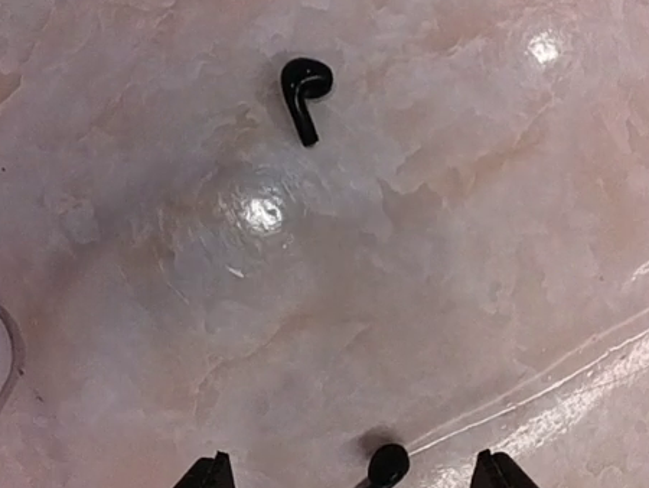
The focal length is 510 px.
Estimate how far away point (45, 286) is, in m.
0.18
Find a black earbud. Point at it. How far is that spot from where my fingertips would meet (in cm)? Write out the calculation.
Where the fingertips would meet: at (352, 479), depth ≈ 9.4 cm
Black earbud: at (305, 75), depth ≈ 17.4 cm
Ahead = object depth - fingertip depth = 17.4 - 9.4 = 8.0 cm
Right of the fingertips ≈ -1.6 cm
Down from the fingertips ≈ -10.4 cm
Straight-line distance = √(ahead² + right² + down²) = √(8.0² + (-1.6)² + (-10.4)²) = 13.2 cm
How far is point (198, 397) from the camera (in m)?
0.18
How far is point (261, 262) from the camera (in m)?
0.18
